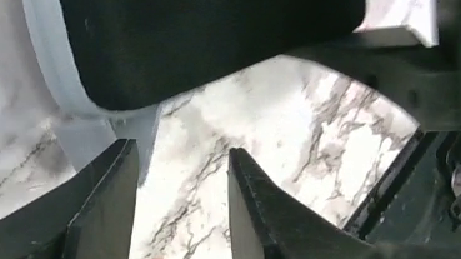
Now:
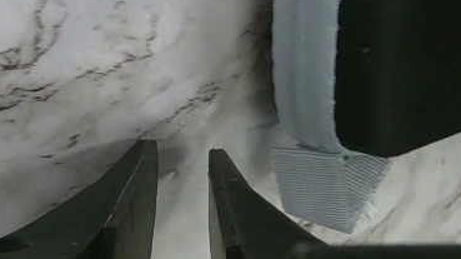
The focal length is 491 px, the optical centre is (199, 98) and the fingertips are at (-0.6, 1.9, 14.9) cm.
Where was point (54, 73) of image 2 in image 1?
out of view
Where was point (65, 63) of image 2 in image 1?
out of view
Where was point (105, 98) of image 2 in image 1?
out of view
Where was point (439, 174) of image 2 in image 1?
[278, 156]
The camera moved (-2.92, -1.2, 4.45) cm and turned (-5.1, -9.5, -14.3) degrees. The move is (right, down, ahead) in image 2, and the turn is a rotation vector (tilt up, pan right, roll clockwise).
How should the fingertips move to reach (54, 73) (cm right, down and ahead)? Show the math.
Same point in image 1: out of view, so can't triangulate
Estimated depth: about 13.3 cm
Right of the camera = (x - centre x) * depth / focal length = (54 - 199) * 13.3 / 491 = -3.9 cm
Down from the camera = (y - centre y) * depth / focal length = (73 - 98) * 13.3 / 491 = -0.7 cm
Offset = (right, down, depth) - fingertips = (-3.9, -0.7, 13.3) - (-0.6, 1.9, 14.9) = (-3.3, -2.6, -1.6) cm
Between the fingers? no
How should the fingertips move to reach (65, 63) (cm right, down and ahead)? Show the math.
Same point in image 1: out of view, so can't triangulate
Estimated depth: about 13.4 cm
Right of the camera = (x - centre x) * depth / focal length = (65 - 199) * 13.4 / 491 = -3.7 cm
Down from the camera = (y - centre y) * depth / focal length = (63 - 98) * 13.4 / 491 = -1.0 cm
Offset = (right, down, depth) - fingertips = (-3.7, -1.0, 13.4) - (-0.6, 1.9, 14.9) = (-3.1, -2.9, -1.5) cm
Between the fingers? no
